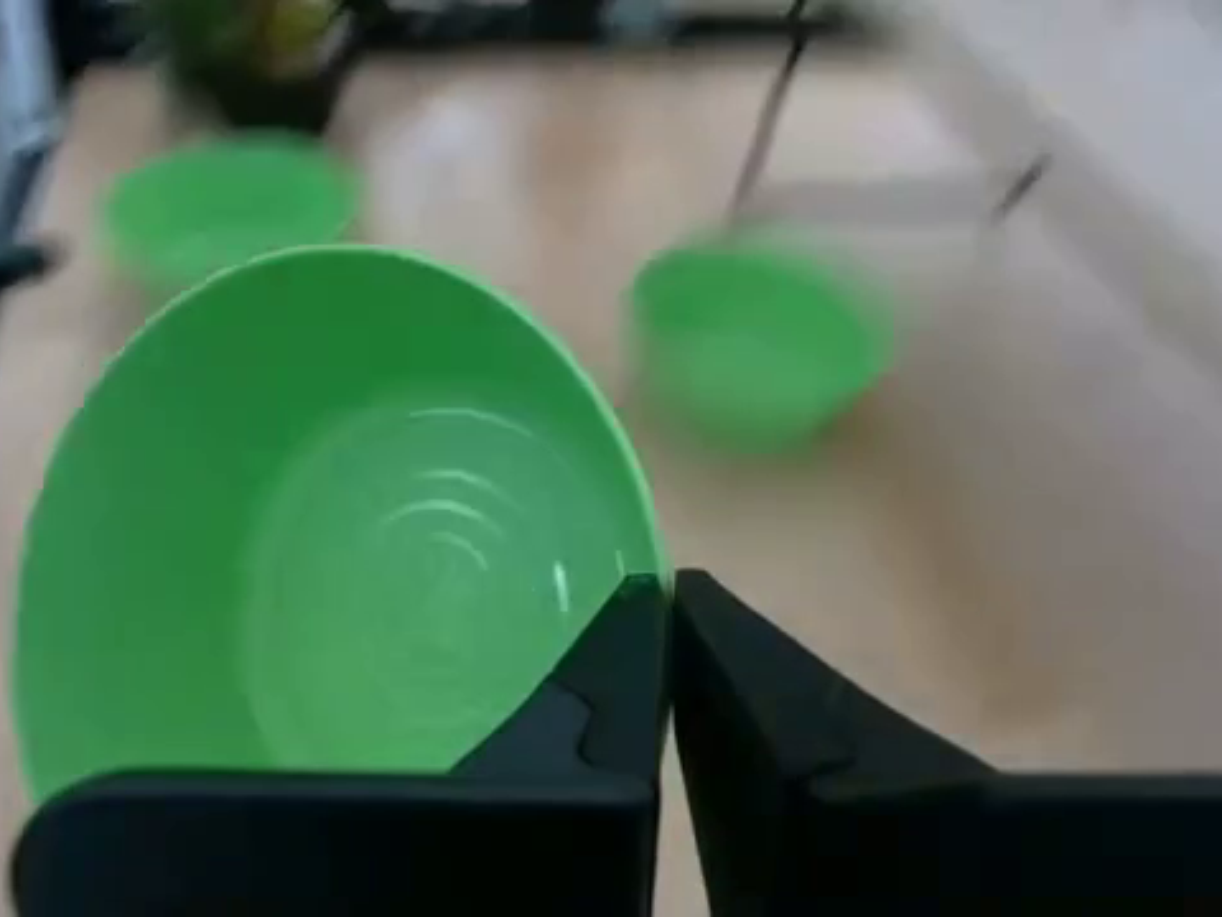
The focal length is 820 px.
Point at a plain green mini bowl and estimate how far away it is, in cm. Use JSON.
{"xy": [248, 194], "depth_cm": 43.7}
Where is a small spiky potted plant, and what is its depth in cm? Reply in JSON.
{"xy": [258, 52], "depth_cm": 44.3}
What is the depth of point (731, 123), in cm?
55.2
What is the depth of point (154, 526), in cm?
15.1
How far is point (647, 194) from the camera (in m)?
0.49
